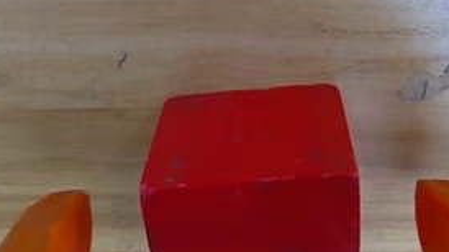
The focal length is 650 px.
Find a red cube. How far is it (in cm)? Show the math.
Position in the image: (253, 211)
Edge pixels: (142, 219), (360, 208)
Apparent size = √((360 - 142)² + (219 - 208)²) = 218 px
Actual size ≈ 3.7 cm
Distance from the camera = focal length · actual size / apparent size = 650 · 3.7 / 218 = 11.0 cm
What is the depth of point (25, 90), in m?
0.153
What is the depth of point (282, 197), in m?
0.108
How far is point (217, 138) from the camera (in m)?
0.124
